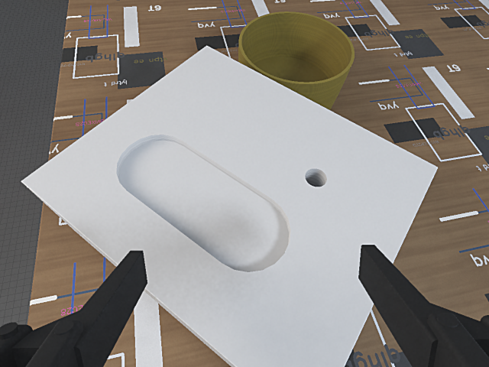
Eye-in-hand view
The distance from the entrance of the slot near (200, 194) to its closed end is 0.6cm.
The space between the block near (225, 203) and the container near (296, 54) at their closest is 2.4cm.
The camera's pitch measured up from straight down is 31 degrees.
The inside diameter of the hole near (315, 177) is 1.4cm.
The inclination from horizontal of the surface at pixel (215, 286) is 0 degrees.
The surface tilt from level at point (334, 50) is 88 degrees.
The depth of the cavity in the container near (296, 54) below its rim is 5.1cm.
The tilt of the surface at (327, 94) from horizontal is 88 degrees.
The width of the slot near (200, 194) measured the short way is 4.8cm.
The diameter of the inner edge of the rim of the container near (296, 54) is 10.7cm.
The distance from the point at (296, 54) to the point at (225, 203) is 25.3cm.
